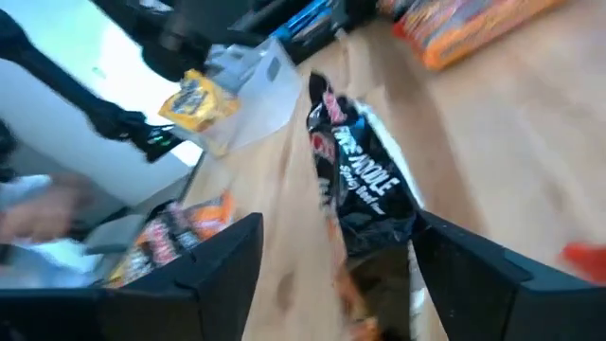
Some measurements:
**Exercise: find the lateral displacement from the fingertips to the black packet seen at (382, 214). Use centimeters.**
1.4 centimeters to the right

